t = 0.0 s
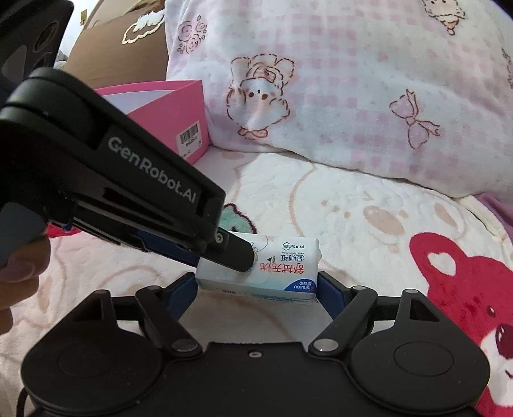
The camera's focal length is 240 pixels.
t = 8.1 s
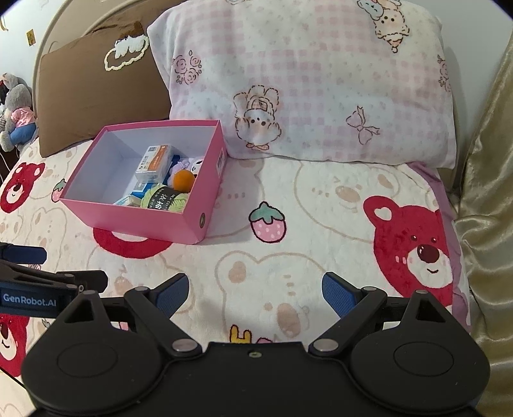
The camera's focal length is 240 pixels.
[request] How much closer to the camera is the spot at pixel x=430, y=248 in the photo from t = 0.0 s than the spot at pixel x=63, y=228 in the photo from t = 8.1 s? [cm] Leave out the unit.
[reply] 23.5
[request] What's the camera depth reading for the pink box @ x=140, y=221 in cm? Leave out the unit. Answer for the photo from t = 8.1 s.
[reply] 35.2
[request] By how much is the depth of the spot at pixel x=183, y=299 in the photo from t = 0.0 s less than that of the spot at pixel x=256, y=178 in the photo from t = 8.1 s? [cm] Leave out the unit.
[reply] 35.0
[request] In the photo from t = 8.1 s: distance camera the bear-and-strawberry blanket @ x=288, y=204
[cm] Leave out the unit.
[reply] 42.7
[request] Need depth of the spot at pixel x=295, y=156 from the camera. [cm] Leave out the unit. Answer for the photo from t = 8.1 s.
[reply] 46.7
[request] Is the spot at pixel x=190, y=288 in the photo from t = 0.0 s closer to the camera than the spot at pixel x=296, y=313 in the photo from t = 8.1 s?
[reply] Yep.
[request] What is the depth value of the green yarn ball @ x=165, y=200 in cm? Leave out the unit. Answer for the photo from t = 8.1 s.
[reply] 36.3
